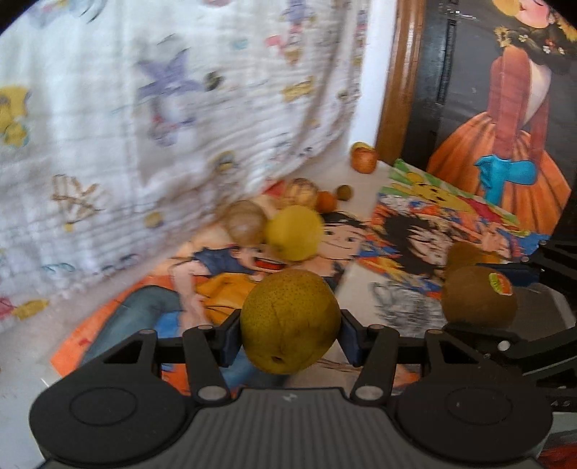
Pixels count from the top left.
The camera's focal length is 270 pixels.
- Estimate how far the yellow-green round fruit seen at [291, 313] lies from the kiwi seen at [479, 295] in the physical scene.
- Around 12.7 cm.
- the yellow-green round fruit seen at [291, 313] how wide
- Around 5.1 cm.
